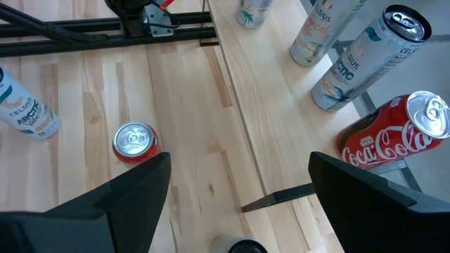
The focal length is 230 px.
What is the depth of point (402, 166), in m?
0.316
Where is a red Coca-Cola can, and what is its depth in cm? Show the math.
Position in the image: (405, 129)
Edges: (384, 103), (401, 158)
Size in pixels = sqrt((401 - 384)^2 + (158 - 103)^2) = 58 px
True size ≈ 6.5 cm
Depth = focal length * true size / size in pixels = 230 * 6.5 / 58 = 25.8 cm
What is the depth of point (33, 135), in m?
0.396
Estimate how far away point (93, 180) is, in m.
0.405
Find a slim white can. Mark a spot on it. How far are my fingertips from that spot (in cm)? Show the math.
Where the fingertips would meet: at (245, 163), depth ≈ 10.9 cm
Slim white can: at (250, 17), depth ≈ 39.9 cm
Ahead = object depth - fingertip depth = 39.9 - 10.9 = 29.0 cm
Right of the fingertips ≈ 3.7 cm
Down from the fingertips ≈ -20.6 cm
Distance = sqrt(ahead^2 + right^2 + down^2) = sqrt(29.0^2 + 3.7^2 + (-20.6)^2) = 35.8 cm
